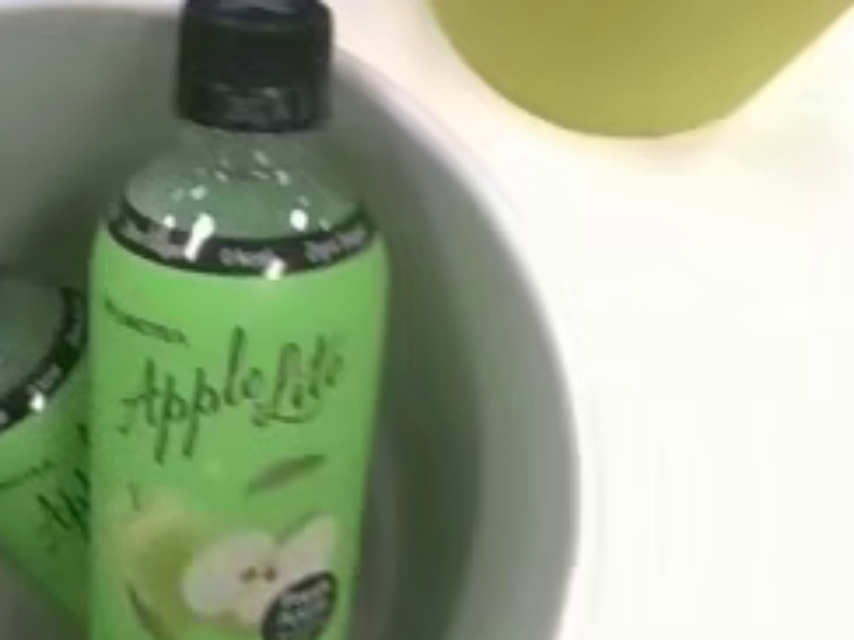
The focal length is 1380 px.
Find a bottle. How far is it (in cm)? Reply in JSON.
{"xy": [236, 323], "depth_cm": 26.8}
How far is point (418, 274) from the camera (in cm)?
31.9
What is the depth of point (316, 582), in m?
0.31
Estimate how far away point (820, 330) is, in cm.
51.9
